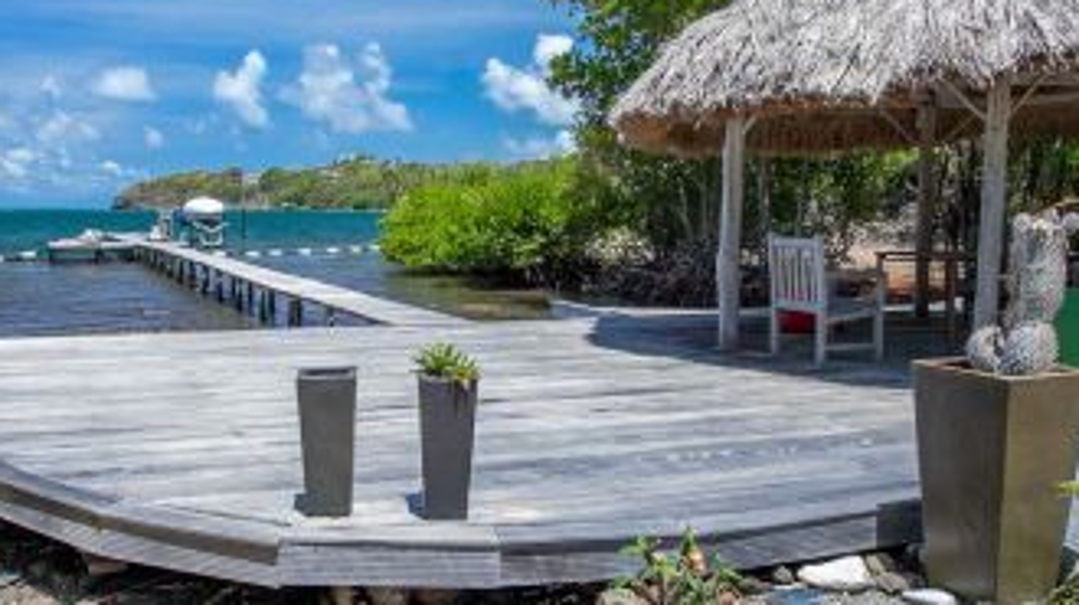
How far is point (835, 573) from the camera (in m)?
4.012
